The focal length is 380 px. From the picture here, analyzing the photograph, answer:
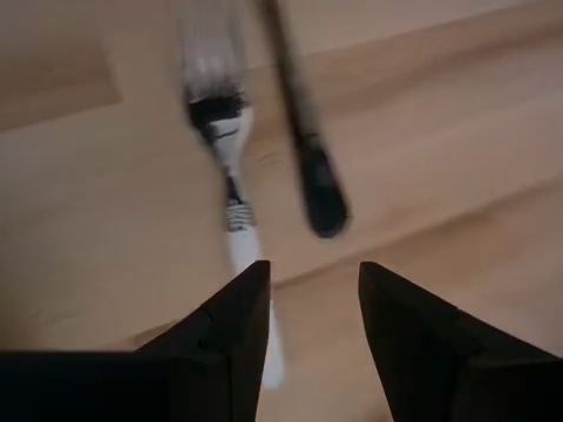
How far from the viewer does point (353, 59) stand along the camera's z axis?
0.16m

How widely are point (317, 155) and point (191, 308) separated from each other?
0.09 m

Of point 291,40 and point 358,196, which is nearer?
point 291,40

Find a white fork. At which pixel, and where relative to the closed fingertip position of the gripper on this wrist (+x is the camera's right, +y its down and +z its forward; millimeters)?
[230, 186], offset (-32, -30, 47)

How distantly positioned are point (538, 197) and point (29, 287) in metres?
0.25

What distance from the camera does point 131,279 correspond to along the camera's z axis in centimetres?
15.3

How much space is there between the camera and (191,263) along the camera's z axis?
0.16m

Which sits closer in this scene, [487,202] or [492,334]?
[492,334]

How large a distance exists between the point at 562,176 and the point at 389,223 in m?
0.11

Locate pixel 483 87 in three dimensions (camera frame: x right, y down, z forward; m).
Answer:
(0.097, -0.059, 0.180)

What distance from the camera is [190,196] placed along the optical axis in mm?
152

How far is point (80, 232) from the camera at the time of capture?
143 millimetres

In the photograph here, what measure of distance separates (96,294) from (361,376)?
5.57 inches

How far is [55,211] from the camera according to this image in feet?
0.45

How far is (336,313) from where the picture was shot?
189 mm

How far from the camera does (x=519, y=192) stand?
0.20 meters

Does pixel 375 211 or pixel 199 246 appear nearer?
pixel 199 246

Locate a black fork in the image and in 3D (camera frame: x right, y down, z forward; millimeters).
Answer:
(302, 140), at (9, -29, 159)

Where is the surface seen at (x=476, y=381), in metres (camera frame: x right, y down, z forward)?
(0.027, 0.024, 0.052)
